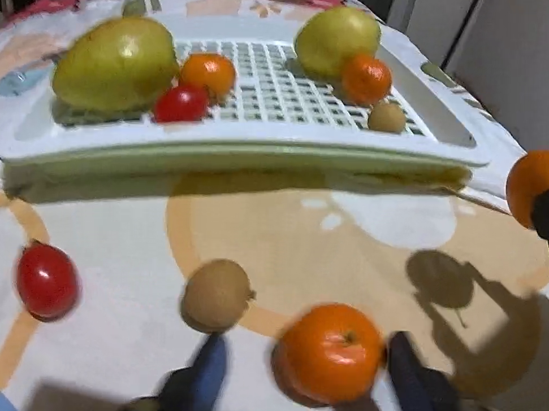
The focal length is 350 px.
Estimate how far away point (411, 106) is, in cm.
27.7
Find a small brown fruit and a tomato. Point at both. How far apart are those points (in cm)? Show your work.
Small brown fruit: pixel (218, 292), depth: about 12.3 cm
Tomato: pixel (45, 271), depth: about 10.8 cm
Gap in the image plane: about 7.0 cm
Depth gap = 12.3 - 10.8 = 1.5 cm
Distance = sqrt(gap in the image plane^2 + depth gap^2) = sqrt(7.0^2 + 1.5^2) = 7.2 cm
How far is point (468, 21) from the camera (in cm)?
162.7
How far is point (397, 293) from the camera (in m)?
0.163
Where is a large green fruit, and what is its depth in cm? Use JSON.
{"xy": [120, 65], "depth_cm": 15.8}
